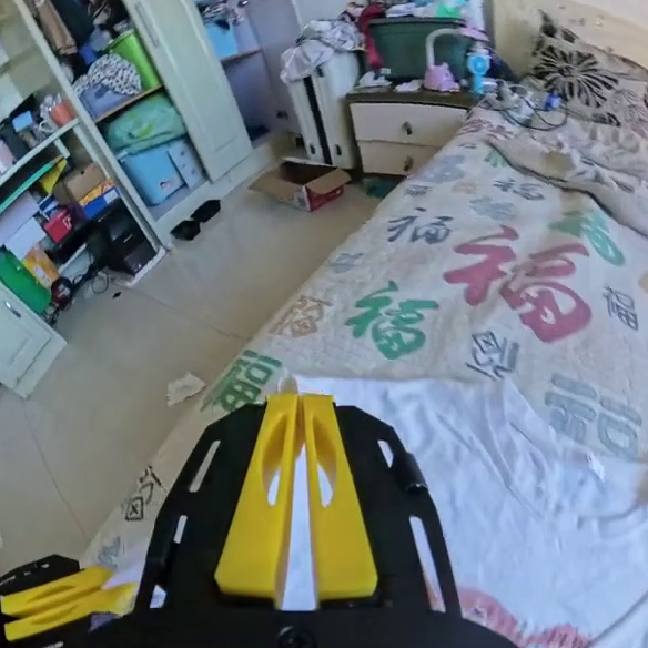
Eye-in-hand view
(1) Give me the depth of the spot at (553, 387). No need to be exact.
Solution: 27 centimeters
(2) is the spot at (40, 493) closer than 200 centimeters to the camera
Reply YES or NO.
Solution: YES
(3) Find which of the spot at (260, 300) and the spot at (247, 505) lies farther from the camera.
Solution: the spot at (260, 300)
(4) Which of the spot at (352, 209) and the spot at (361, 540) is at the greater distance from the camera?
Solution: the spot at (352, 209)
